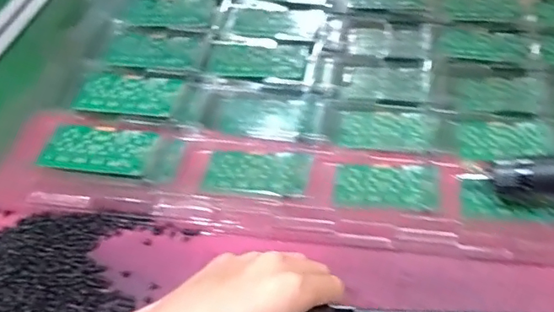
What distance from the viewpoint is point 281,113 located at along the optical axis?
0.53 meters

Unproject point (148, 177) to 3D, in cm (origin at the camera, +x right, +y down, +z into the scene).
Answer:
(-10.5, 1.9, 47.8)

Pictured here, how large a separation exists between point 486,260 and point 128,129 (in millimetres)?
337

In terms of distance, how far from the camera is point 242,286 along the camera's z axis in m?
0.33

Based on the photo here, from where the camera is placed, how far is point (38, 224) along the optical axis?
463 mm

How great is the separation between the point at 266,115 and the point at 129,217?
157 mm

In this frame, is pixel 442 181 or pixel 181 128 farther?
pixel 181 128

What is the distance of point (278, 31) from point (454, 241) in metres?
0.31

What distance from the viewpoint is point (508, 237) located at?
1.347ft

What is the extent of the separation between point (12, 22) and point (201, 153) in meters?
0.33

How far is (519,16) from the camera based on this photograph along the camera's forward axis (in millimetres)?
588

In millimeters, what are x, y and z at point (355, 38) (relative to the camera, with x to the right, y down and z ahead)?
(91, -131, 586)

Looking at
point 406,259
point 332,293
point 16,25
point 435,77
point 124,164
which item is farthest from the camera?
point 16,25

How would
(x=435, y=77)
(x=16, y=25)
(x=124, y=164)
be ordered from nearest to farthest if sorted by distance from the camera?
(x=124, y=164), (x=435, y=77), (x=16, y=25)

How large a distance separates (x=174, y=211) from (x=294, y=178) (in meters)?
0.10

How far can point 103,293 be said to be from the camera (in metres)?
0.42

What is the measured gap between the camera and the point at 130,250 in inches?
17.83

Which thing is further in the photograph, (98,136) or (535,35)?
(535,35)

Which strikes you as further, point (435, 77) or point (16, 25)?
point (16, 25)

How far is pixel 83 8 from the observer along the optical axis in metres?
0.63

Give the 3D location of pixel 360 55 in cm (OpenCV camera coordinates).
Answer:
(9.4, -10.9, 56.7)

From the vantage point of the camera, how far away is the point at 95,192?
475 mm

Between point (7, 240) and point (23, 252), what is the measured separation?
1.8 centimetres
